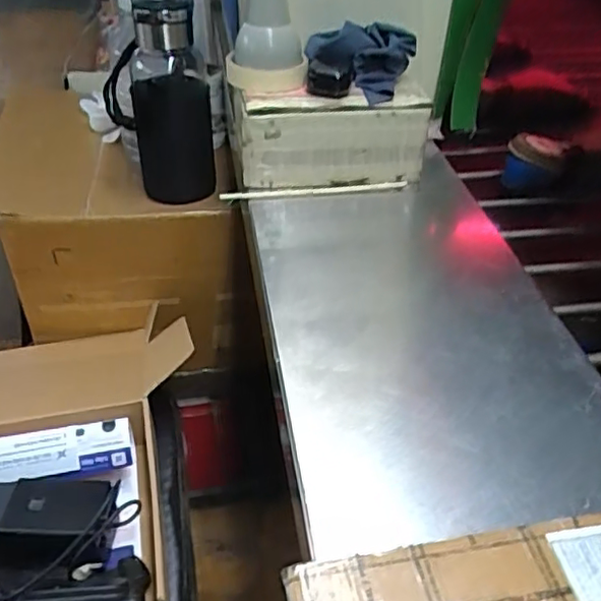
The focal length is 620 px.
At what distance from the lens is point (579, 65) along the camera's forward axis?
3.454 ft

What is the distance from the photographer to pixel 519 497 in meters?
0.38

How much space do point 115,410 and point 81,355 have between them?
24.8 cm

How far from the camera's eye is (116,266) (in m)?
0.81

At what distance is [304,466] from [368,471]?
0.04 meters

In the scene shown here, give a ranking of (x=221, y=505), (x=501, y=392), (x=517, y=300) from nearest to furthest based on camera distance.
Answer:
(x=501, y=392) < (x=517, y=300) < (x=221, y=505)

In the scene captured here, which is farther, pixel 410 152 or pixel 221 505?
pixel 221 505

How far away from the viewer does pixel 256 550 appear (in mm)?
1173

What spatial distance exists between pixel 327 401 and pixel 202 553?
0.88m

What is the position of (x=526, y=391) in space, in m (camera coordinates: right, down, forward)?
(0.162, 0.065, 0.445)

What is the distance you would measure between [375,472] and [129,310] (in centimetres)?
55.6

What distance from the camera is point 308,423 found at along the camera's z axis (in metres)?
0.42

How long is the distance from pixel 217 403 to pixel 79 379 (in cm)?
29.7

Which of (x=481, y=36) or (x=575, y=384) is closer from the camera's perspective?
(x=575, y=384)

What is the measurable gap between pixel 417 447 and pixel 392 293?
0.505 feet

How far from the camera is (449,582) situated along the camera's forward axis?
33.2cm

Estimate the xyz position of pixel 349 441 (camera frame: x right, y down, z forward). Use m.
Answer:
(0.032, 0.092, 0.404)

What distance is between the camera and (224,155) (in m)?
0.96

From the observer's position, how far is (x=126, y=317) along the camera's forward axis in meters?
0.86

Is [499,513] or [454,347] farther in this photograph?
[454,347]

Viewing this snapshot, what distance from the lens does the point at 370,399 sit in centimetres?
43.3

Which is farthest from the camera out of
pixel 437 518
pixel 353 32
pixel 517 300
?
pixel 353 32

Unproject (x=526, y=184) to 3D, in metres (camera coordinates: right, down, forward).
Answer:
(0.262, -0.135, 0.720)
